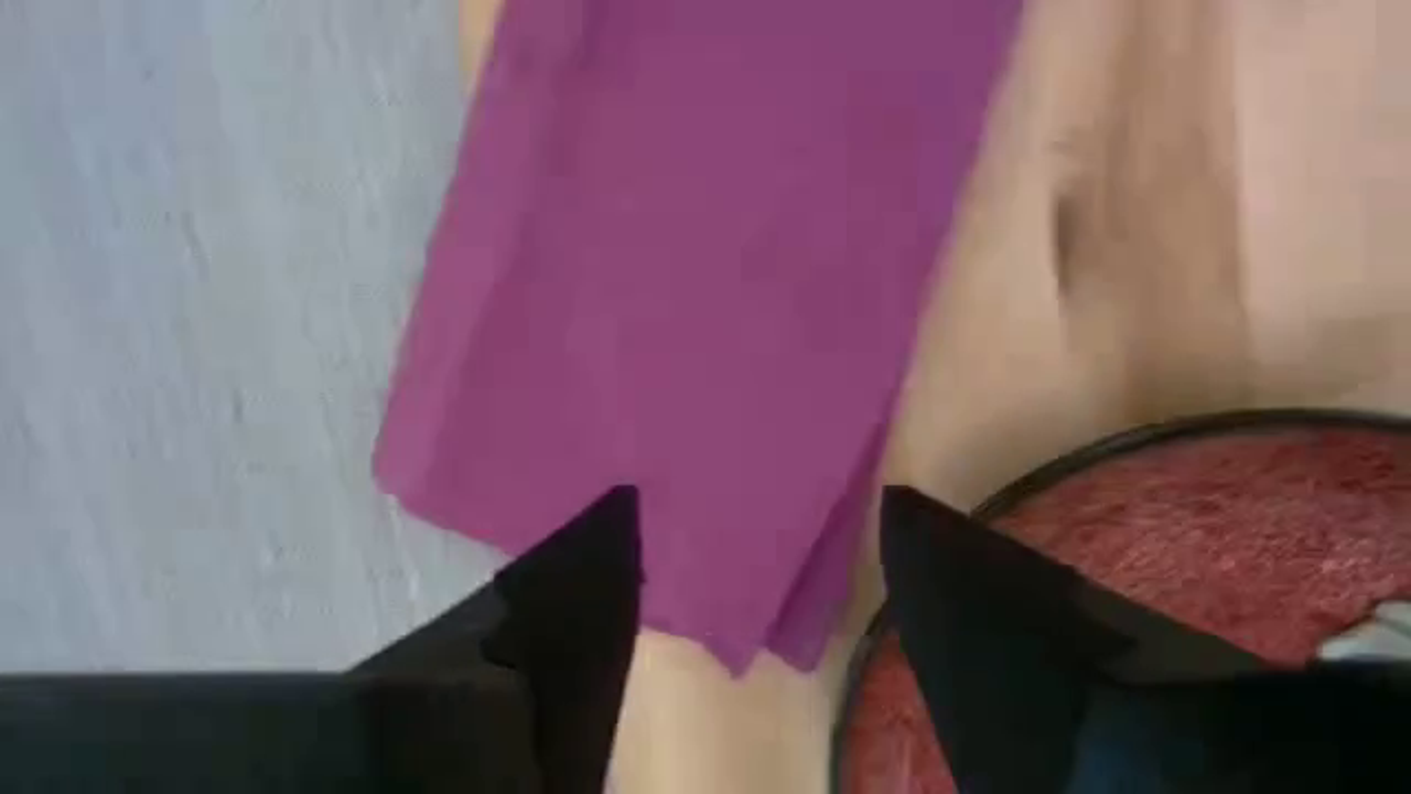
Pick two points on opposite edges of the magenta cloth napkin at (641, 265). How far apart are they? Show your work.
True span ~ 13.8 cm
Opposite edges: (446, 207), (907, 344)
Span in the image = sqrt((907 - 446)**2 + (344 - 207)**2) = 481 px
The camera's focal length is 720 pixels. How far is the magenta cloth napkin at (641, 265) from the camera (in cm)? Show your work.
Depth = focal length * true span / span in the image = 720 * 13.8 / 481 = 20.7 cm
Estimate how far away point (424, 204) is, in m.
0.215
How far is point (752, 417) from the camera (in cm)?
20.4
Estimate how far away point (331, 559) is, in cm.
24.7
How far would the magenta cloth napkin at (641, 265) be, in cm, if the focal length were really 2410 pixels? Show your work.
Depth = focal length * true span / span in the image = 2410 * 13.8 / 481 = 69.1 cm
